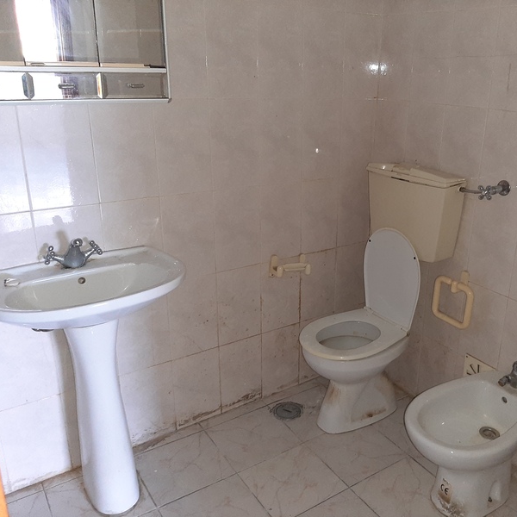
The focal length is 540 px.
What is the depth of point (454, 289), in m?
2.135
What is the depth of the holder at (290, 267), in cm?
232.4
